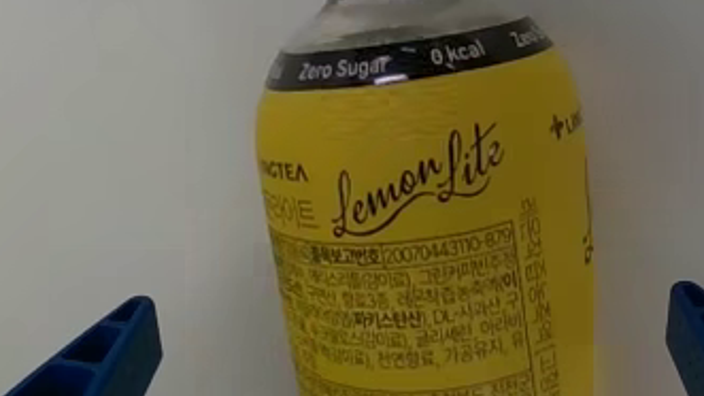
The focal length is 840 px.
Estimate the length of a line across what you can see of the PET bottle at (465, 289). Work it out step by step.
True size ≈ 5.7 cm
Edge pixels: (283, 311), (591, 275)
Size in pixels = √((591 − 283)² + (311 − 275)²) = 310 px
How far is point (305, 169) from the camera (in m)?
0.141
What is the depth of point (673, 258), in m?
0.182
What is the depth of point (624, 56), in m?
0.177
